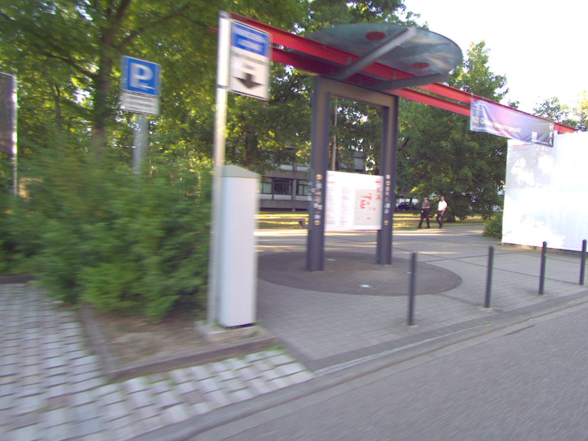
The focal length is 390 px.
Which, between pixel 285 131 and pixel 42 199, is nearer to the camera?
pixel 42 199

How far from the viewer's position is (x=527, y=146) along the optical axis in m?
13.8

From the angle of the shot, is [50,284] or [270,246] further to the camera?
[270,246]

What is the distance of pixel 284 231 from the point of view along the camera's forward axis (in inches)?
661

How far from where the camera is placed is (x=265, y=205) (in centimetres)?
4860

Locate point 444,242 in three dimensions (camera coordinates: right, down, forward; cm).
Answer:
(531, 75, 1356)

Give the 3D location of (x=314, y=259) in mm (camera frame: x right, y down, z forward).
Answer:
(439, 774, 8071)

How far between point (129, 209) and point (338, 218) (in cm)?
475

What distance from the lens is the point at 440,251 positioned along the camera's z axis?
11.4m

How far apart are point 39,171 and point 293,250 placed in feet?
19.2

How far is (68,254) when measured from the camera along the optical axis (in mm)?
5010

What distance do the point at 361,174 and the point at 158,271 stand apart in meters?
5.29

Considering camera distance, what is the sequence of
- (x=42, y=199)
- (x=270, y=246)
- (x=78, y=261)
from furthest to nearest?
(x=270, y=246), (x=42, y=199), (x=78, y=261)

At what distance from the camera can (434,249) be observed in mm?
11824

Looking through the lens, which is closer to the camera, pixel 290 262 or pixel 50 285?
pixel 50 285

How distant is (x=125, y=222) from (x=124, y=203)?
0.69 ft

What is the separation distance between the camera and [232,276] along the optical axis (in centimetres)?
713

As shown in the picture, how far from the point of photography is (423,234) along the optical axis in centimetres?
1632

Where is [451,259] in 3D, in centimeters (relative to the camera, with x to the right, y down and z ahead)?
(408, 98, 995)

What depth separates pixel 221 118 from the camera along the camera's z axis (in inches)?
166

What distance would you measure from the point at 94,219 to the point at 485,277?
7147 mm

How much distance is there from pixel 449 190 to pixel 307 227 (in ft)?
76.9

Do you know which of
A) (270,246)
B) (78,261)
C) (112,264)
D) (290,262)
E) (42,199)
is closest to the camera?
(112,264)
